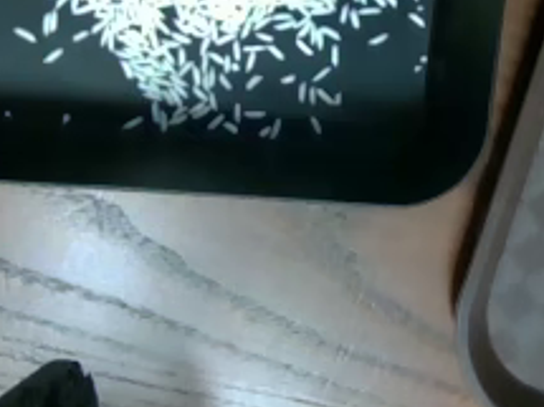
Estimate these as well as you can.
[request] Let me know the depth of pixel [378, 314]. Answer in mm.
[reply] 292 mm
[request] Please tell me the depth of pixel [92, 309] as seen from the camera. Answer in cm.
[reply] 28.6 cm
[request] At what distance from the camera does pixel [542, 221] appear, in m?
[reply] 0.281 m
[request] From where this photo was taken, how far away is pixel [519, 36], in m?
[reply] 0.265 m
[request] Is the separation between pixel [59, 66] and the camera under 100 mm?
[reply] no
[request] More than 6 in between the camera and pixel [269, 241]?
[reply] yes
